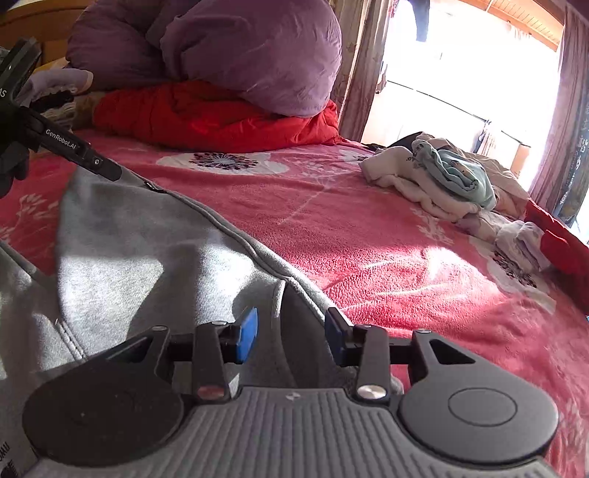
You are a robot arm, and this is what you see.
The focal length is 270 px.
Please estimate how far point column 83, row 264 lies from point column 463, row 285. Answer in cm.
40.3 cm
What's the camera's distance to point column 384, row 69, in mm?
2433 mm
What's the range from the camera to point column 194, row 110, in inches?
19.3 in
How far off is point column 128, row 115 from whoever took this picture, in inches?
18.9 in
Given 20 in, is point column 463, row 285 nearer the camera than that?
yes
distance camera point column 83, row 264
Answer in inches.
6.9 in
